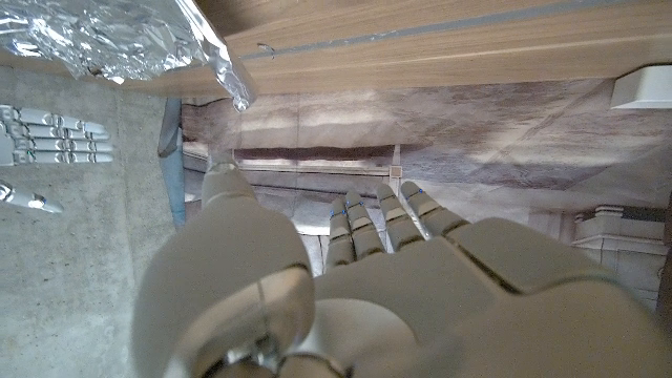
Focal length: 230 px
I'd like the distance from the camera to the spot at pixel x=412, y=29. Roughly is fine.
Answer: About 28cm.
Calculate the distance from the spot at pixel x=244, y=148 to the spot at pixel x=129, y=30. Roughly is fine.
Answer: About 50cm.
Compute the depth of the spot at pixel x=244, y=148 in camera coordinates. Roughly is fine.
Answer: About 83cm.
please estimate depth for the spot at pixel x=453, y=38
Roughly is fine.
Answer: About 30cm.
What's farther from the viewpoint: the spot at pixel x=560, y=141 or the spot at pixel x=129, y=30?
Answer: The spot at pixel x=560, y=141.
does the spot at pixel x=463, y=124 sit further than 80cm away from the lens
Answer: No.
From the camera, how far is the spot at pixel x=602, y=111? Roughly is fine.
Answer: About 40cm.
